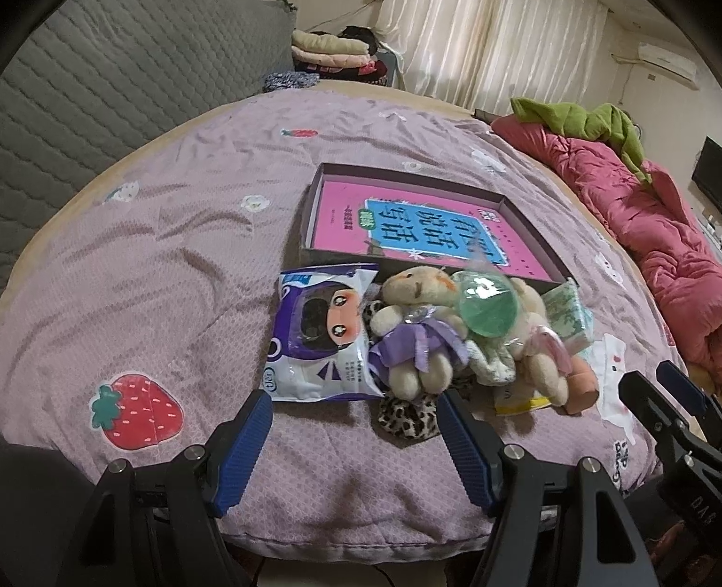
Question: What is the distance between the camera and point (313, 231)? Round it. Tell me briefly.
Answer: Maybe 11 inches.

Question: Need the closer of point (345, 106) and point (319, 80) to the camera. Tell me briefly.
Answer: It looks like point (345, 106) is nearer.

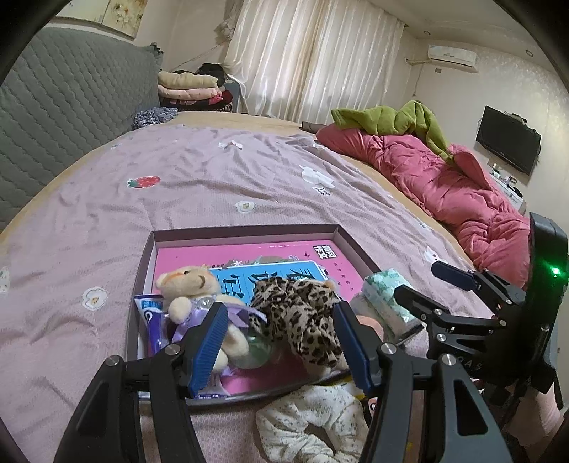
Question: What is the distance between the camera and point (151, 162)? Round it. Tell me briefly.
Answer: Maybe 18 inches.

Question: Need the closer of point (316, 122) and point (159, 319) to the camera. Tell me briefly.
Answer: It looks like point (159, 319) is nearer.

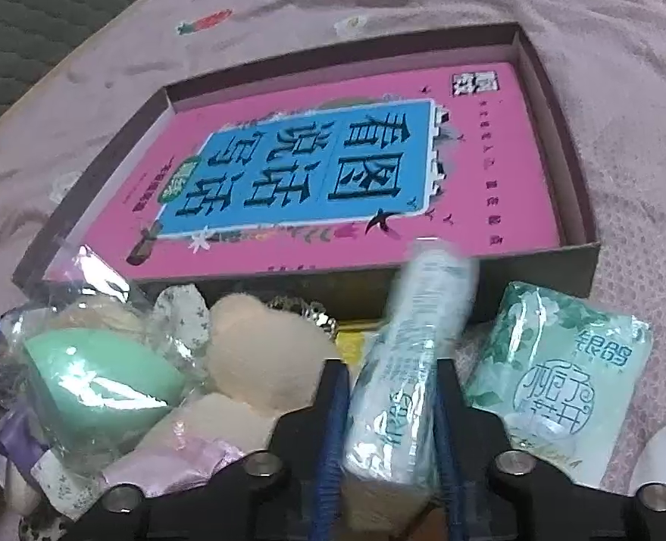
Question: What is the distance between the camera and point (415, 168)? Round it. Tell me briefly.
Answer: Maybe 9 inches.

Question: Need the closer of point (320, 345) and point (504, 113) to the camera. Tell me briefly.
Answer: It looks like point (320, 345) is nearer.

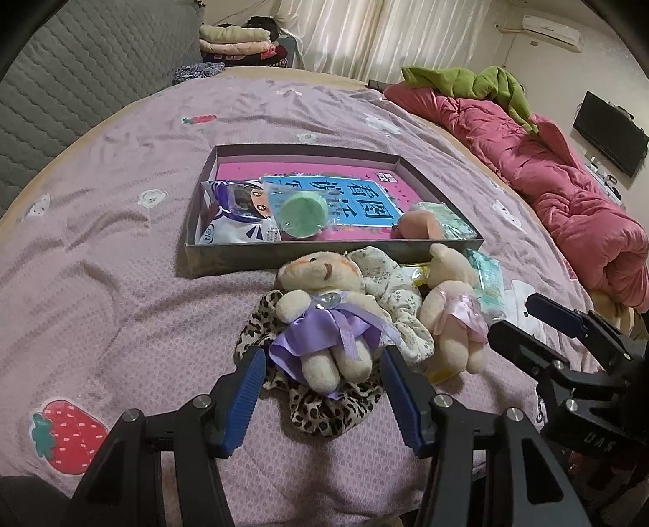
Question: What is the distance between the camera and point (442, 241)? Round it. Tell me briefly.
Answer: Maybe 9 inches.

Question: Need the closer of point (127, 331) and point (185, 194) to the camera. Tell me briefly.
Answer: It looks like point (127, 331) is nearer.

